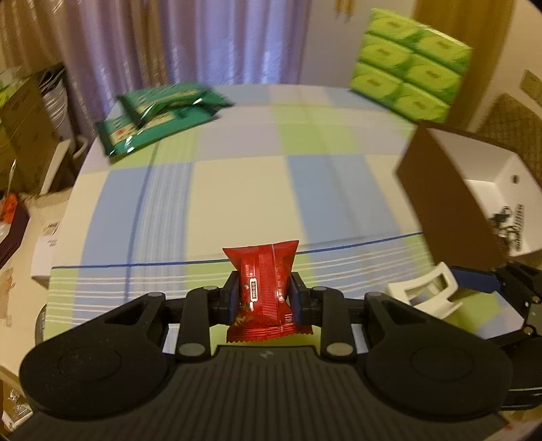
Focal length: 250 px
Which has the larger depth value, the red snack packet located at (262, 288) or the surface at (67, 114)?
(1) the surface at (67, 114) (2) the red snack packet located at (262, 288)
(1)
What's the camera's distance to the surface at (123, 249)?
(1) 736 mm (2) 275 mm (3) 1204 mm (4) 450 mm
(2)
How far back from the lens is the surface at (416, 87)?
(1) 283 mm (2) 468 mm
(2)
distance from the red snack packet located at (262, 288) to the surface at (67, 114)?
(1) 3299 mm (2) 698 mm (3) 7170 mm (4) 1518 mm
(4)
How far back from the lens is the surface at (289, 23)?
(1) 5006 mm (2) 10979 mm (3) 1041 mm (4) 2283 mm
(3)
